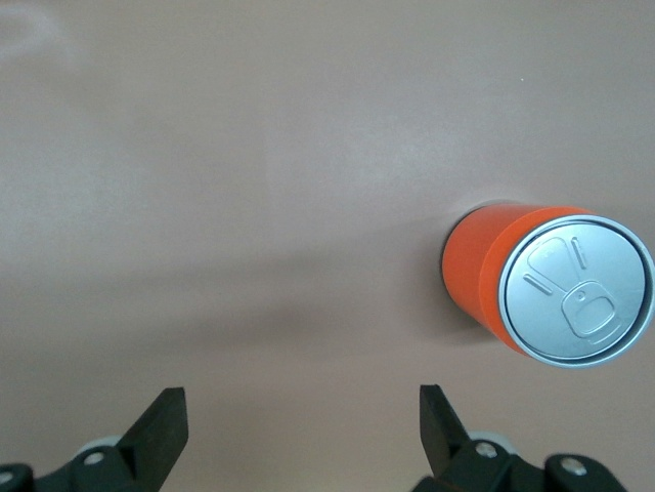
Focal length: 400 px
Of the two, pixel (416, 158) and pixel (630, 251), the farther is pixel (416, 158).
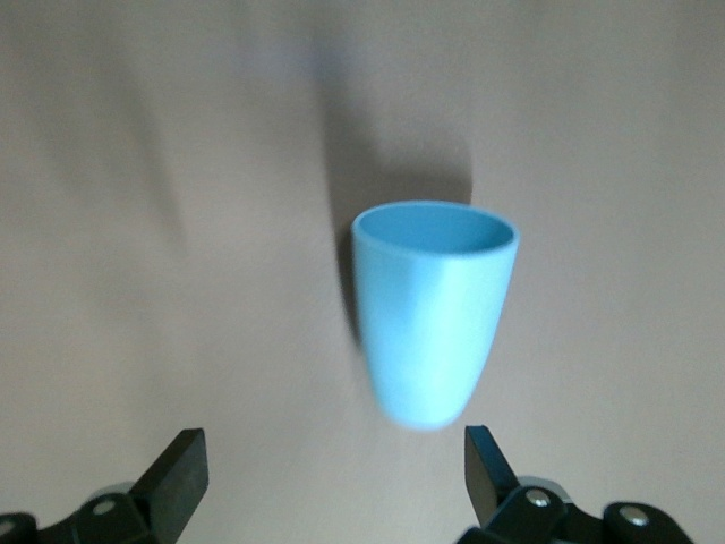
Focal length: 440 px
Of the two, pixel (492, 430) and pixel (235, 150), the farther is pixel (492, 430).
